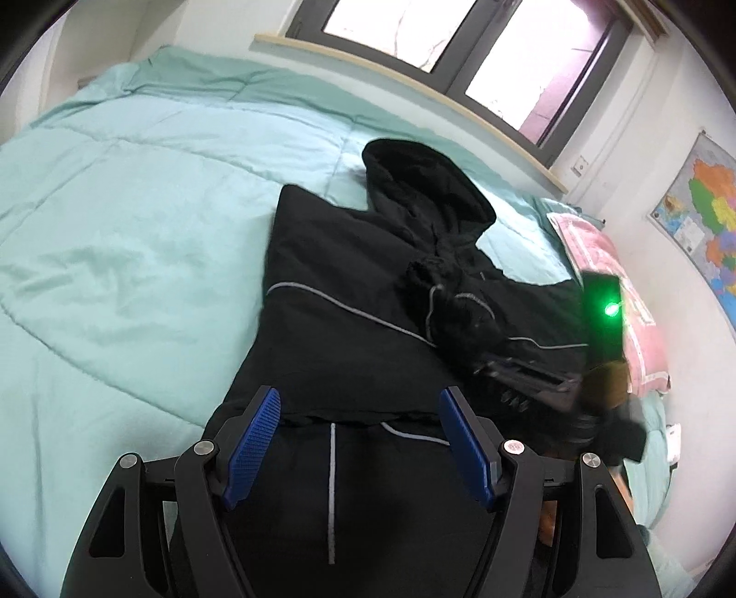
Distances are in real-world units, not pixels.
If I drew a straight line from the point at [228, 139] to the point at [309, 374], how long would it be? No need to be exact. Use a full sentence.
The distance from the point at [228, 139] to the point at [309, 374] is 17 in.
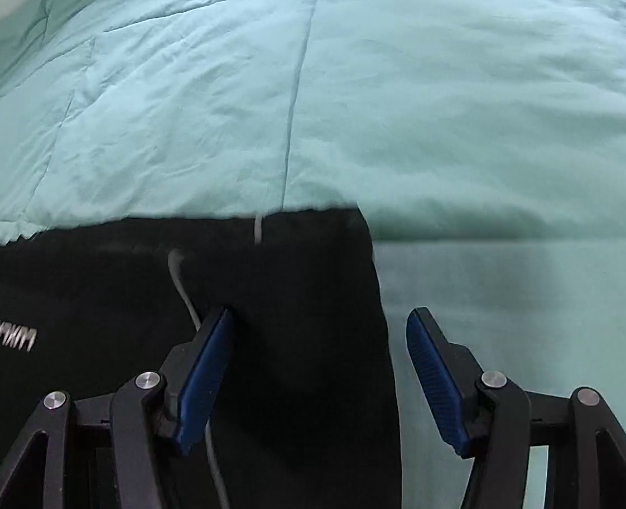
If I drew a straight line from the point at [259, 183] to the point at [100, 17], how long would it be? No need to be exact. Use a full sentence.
The distance from the point at [259, 183] to the point at [100, 17] is 22 in.
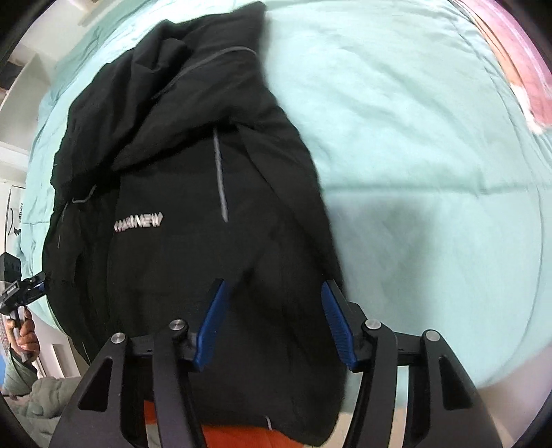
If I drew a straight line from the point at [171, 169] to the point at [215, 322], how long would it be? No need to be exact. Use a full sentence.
The distance from the point at [171, 169] to the point at [215, 322] is 6 in.
